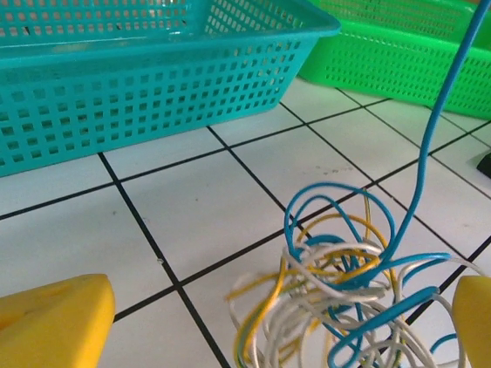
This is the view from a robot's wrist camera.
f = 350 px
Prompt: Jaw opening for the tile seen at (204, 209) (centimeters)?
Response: Probably around 9.3cm.

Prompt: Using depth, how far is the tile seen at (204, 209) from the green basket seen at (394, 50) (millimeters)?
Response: Roughly 280mm in a straight line.

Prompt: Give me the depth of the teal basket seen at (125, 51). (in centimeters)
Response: Estimated at 20.0cm.

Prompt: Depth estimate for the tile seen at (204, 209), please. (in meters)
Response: Around 0.259m.

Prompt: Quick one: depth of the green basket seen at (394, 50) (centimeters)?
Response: 38.8cm from the camera.

